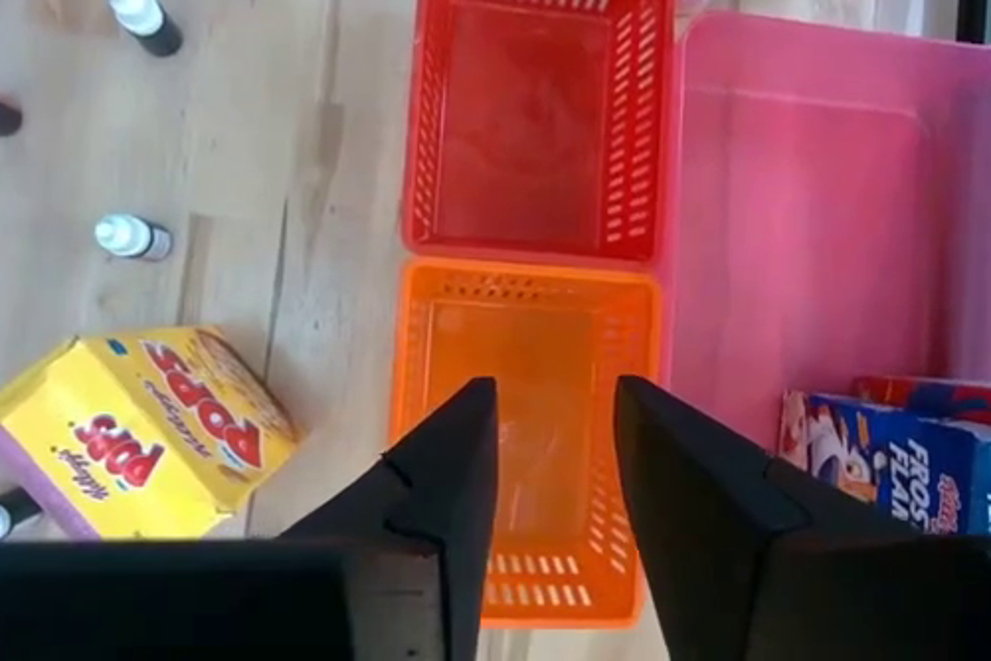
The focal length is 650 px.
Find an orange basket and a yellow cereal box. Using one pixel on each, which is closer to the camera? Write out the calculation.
Orange basket: at (523, 442), depth ≈ 32.8 cm
Yellow cereal box: at (129, 430), depth ≈ 18.9 cm
Comparison: 18.9 < 32.8
Closer: yellow cereal box
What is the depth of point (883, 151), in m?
0.359
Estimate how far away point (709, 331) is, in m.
0.344
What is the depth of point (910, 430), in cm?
25.6
